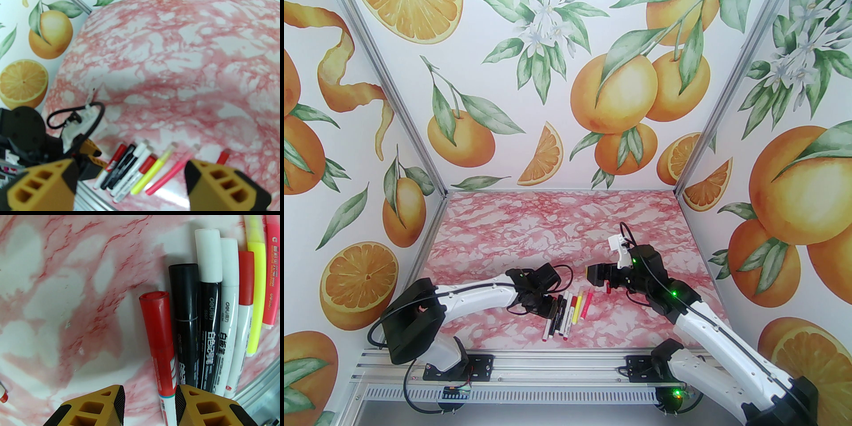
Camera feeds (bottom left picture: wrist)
Q: Determine the left-right offset of the red cap at (246, 277) from the fingertips. Report lengths in m.
A: right 0.073
Q: Would the yellow highlighter at (255, 282) remain out ahead of the end effector after it moves 0.05 m forward? Write 1 for yes and 0 for no.
A: 0
Q: From fingertips to the red marker at (158, 341), what's the distance (m)? Number only.
A: 0.030
